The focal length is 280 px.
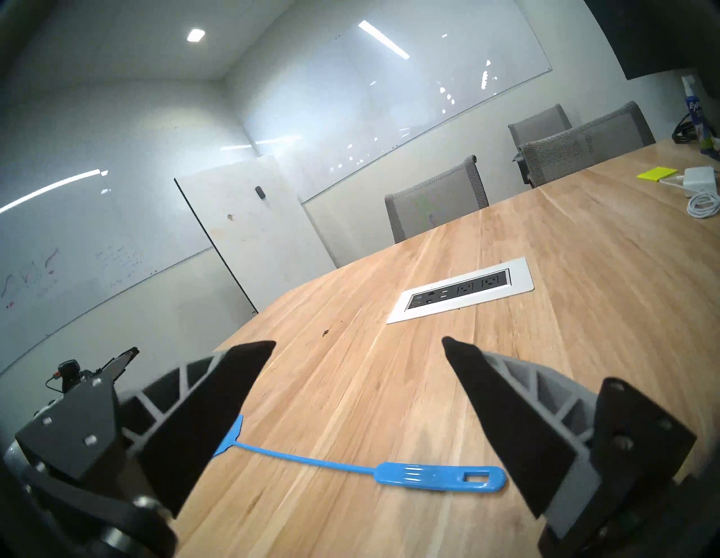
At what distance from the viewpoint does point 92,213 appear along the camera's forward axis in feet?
5.415

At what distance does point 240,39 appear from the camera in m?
2.477

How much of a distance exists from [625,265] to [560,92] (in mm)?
2431

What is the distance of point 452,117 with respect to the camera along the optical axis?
2284mm

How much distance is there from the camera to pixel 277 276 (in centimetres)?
260.9

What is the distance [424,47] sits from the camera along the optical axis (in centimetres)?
211.5

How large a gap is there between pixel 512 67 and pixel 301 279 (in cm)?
270.0

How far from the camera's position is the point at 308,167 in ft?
10.089

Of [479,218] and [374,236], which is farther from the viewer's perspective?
[374,236]

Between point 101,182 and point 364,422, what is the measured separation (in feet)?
8.415

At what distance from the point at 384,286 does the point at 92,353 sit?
6.528 feet

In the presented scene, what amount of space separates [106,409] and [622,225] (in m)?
0.600

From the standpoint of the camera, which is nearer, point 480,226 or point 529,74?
point 480,226

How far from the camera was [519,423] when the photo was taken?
0.065 metres

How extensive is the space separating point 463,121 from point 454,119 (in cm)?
8.6

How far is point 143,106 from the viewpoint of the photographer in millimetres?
2134

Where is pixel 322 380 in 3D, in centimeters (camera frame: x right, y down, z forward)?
(-5.4, 17.2, 43.0)

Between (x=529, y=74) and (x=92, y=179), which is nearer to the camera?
(x=92, y=179)

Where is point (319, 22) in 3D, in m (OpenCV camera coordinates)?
(-0.368, -2.460, 2.330)

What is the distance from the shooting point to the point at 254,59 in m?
2.747

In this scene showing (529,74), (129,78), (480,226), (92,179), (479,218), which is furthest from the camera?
(129,78)

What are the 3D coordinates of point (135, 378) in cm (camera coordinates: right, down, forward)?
(-150.0, 72.1, 162.7)

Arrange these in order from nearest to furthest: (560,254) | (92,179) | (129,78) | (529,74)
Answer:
(560,254), (92,179), (529,74), (129,78)
